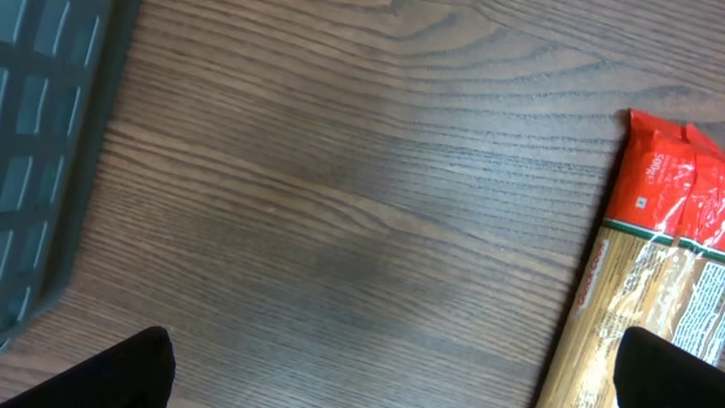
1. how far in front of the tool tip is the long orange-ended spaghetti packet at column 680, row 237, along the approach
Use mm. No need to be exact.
Roughly 123 mm
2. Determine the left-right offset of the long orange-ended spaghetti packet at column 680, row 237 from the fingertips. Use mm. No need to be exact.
Right: 159 mm
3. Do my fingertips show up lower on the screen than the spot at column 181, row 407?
No
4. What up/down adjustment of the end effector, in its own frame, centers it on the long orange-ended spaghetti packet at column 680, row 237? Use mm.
Down: 44 mm
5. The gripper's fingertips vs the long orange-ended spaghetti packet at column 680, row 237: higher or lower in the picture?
Lower
